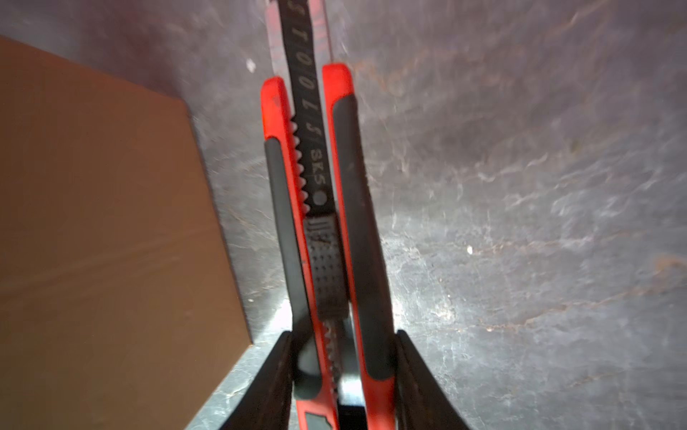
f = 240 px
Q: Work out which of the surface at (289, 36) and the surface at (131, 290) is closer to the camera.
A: the surface at (289, 36)
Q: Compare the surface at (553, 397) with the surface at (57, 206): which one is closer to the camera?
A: the surface at (57, 206)
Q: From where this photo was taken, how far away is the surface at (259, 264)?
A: 23.1 centimeters
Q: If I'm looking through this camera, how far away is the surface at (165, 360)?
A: 15.8 centimeters
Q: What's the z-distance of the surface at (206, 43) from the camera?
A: 21.4 centimeters
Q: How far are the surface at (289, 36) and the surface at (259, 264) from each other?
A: 19.5 centimeters
